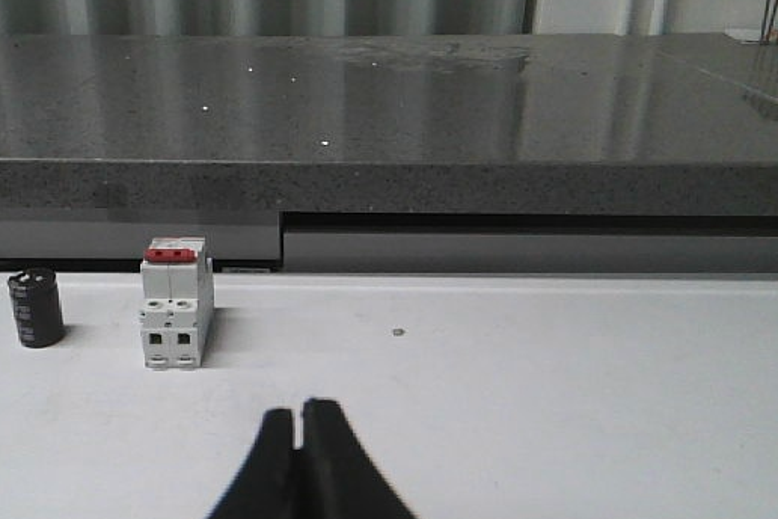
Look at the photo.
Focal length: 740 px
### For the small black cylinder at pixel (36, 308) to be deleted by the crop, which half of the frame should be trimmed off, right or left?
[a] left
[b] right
a

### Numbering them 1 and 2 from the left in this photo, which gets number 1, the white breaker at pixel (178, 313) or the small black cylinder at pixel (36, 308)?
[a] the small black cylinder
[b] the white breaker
a

